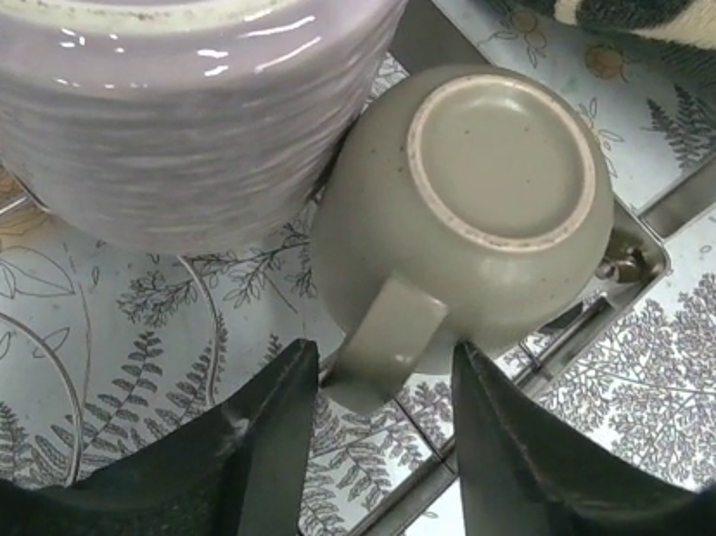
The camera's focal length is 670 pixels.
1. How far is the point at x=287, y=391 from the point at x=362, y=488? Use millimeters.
Somewhere around 103 mm.
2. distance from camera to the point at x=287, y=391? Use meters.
The depth is 0.117 m.
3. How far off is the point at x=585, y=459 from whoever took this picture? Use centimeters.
The depth is 8.2 cm.
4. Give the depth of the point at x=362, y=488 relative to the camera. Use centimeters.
Approximately 20.8 cm.
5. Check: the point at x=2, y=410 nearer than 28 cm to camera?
yes
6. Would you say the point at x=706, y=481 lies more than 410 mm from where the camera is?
no
